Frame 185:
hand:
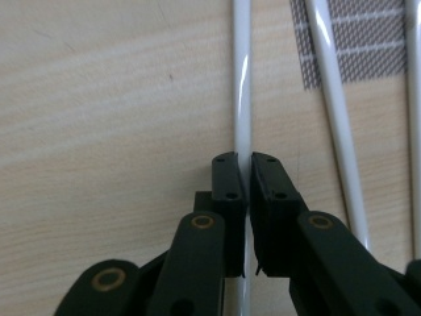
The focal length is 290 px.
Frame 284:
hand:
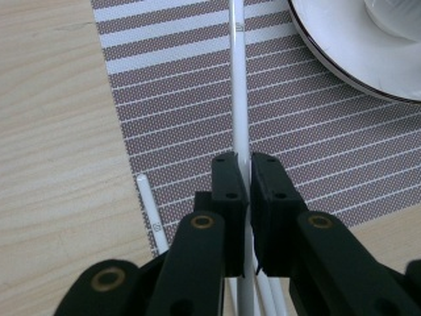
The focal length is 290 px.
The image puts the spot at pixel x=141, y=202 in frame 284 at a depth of 19.2 cm.
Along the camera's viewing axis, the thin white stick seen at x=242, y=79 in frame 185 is 11.3 cm out.
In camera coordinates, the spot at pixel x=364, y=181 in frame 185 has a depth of 11.7 cm.
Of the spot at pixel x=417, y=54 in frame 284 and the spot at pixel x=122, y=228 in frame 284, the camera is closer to the spot at pixel x=122, y=228 in frame 284.
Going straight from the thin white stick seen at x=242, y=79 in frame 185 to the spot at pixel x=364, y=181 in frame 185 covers 6.6 cm.
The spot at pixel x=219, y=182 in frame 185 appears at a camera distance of 8.2 cm.
